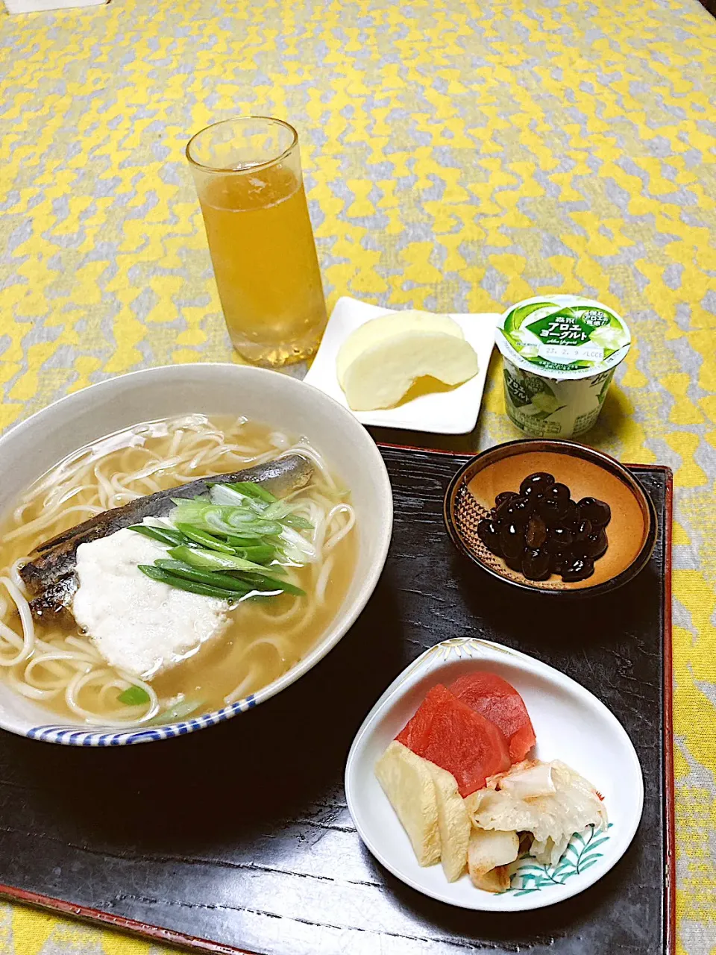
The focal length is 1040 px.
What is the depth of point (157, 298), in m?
0.734
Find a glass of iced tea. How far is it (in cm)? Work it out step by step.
Location: (261, 237)
Endpoints: (238, 119), (286, 363)
Size in the image = sqrt((286 - 238)^2 + (363 - 119)^2) = 249 px
Real size: about 14.8 cm
Depth = focal length * real size / size in the image = 1040 * 14.8 / 249 = 61.8 cm
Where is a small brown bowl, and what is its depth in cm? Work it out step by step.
Location: (580, 484)
Endpoints: (450, 484), (655, 532)
Size in the image = sqrt((655 - 450)^2 + (532 - 484)^2) = 211 px
Real size: about 10.6 cm
Depth = focal length * real size / size in the image = 1040 * 10.6 / 211 = 52.2 cm
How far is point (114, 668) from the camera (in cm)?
48.0
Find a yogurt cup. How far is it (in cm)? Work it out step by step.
Location: (559, 362)
Endpoints: (538, 436), (576, 295)
Size in the image = sqrt((576 - 538)^2 + (436 - 295)^2) = 146 px
Real size: about 8.0 cm
Depth = focal length * real size / size in the image = 1040 * 8.0 / 146 = 57.0 cm
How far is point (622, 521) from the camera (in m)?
0.520
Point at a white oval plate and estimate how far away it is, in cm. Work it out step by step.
Location: (558, 740)
Endpoints: (351, 749), (641, 797)
Size in the image = sqrt((641 - 351)^2 + (797 - 749)^2) = 294 px
Real size: about 12.6 cm
Depth = focal length * real size / size in the image = 1040 * 12.6 / 294 = 44.6 cm
